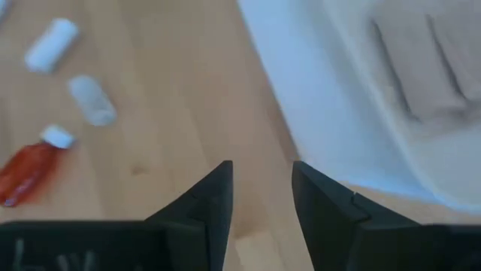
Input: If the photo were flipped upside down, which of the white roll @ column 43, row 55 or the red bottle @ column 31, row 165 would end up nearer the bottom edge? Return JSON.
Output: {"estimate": "the white roll"}
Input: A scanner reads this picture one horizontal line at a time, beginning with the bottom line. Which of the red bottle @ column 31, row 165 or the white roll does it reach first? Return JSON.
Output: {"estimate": "the red bottle"}
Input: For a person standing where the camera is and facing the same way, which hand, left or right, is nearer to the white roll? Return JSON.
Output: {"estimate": "left"}
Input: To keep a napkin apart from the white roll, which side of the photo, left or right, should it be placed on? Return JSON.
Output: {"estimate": "right"}
